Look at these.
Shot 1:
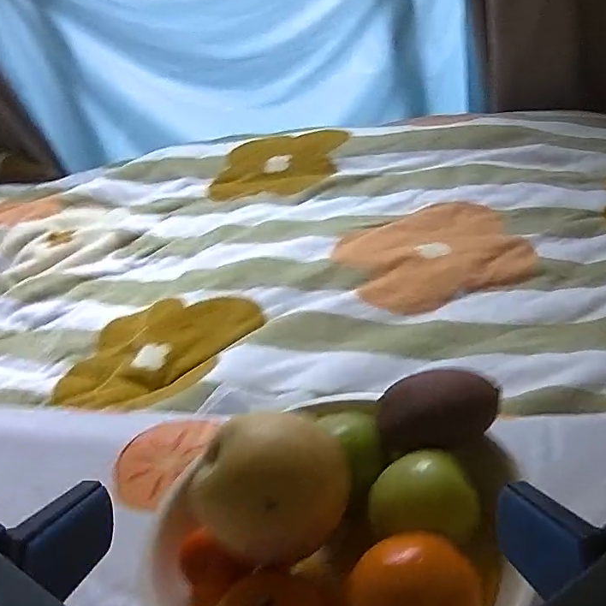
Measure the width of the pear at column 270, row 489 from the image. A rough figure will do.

0.07m.

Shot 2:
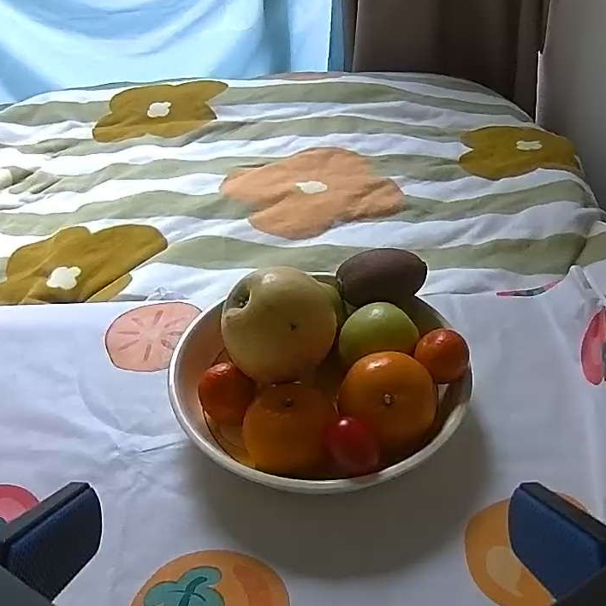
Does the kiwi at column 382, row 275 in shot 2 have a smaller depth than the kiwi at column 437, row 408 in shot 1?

No.

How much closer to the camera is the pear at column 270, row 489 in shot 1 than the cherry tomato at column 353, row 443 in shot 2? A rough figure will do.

0.10m.

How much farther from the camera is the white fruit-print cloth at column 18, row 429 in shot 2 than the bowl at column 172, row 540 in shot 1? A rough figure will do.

0.10m.

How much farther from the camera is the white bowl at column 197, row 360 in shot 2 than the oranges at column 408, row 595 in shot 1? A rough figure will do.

0.21m.

